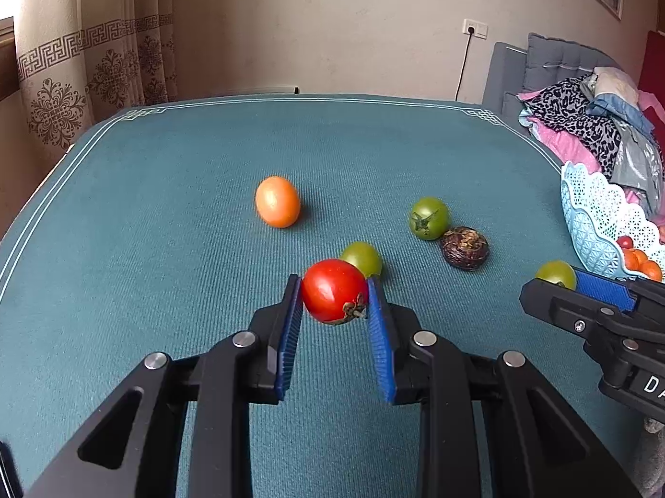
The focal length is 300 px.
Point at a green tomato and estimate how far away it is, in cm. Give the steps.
Pixel: (429, 215)
Edges: (427, 240), (430, 197)
Size in pixels = √((430 − 427)² + (240 − 197)²) = 43 px
Actual size ≈ 3.5 cm
Distance from the camera = focal length × actual size ÷ size in pixels = 300 × 3.5 ÷ 43 = 24.4 cm
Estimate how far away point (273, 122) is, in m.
0.391
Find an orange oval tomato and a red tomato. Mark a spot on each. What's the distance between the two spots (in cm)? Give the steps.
Orange oval tomato: pixel (277, 204), depth ≈ 22.2 cm
Red tomato: pixel (333, 288), depth ≈ 10.9 cm
Offset across the image ≈ 5.4 cm
Depth offset = 22.2 − 10.9 = 11.3 cm
Straight-line distance = √(offset across the image² + depth offset²) = √(5.4² + 11.3²) = 12.5 cm
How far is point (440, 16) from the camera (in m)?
1.224
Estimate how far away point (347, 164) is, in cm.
32.2
